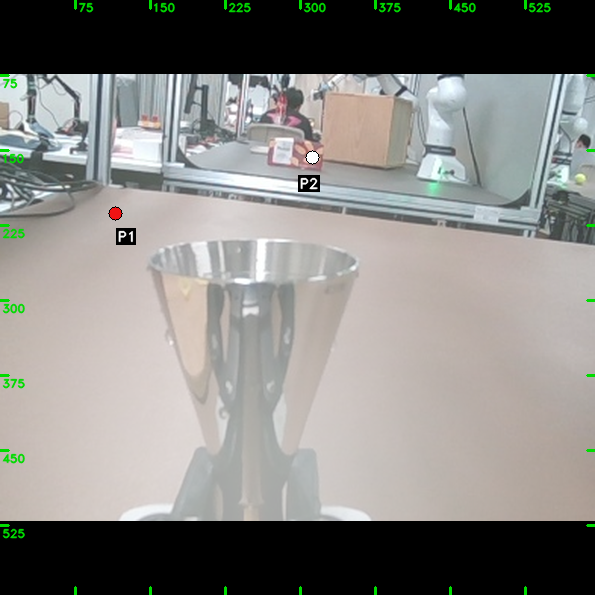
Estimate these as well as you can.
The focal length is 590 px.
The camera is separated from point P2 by 92.4 inches.
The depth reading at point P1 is 38.5 inches.
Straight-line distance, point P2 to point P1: 58.3 inches.
